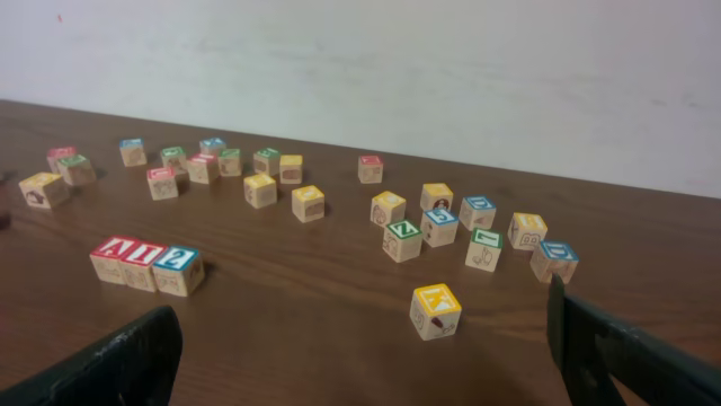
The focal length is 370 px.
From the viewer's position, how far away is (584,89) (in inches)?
20.53

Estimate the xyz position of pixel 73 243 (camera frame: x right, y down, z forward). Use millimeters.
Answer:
(-295, 43, 377)

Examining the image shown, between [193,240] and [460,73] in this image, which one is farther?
[460,73]

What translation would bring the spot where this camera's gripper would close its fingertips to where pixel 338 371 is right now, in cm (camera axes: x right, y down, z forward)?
(-1.3, 9.2, 17.7)

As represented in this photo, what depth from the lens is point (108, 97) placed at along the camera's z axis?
696mm

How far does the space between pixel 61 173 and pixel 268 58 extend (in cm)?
33.5

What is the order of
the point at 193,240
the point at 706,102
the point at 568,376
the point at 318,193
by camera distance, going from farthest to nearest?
1. the point at 706,102
2. the point at 318,193
3. the point at 193,240
4. the point at 568,376

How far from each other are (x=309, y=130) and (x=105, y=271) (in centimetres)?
39.3

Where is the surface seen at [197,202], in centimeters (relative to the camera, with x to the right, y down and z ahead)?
(-20.0, 0.1, 45.9)

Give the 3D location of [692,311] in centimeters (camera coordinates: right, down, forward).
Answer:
(32.0, 10.5, 34.5)

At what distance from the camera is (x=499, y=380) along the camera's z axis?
0.273 metres

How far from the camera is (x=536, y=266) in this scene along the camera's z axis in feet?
1.235

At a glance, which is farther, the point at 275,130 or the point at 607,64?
the point at 275,130

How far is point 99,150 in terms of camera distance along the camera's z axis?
0.571 metres

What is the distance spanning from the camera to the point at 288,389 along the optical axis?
0.258m

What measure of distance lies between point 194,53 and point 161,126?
151 mm

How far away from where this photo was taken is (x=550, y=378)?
0.276 m

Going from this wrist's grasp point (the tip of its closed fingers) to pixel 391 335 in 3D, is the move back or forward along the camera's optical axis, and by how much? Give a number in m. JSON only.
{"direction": "forward", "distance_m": 0.208}

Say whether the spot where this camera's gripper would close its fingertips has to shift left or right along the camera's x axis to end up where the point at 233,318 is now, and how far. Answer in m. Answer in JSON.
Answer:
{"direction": "left", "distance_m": 0.104}

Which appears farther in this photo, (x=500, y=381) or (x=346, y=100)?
(x=346, y=100)

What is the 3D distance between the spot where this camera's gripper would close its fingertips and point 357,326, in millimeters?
225

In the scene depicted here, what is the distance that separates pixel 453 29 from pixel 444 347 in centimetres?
43.4

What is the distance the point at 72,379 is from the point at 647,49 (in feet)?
2.135

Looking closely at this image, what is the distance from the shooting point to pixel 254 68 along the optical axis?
60.8 centimetres

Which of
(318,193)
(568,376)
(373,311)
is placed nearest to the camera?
(568,376)

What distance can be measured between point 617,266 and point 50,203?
64.9cm

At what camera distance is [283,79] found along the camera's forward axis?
1.993ft
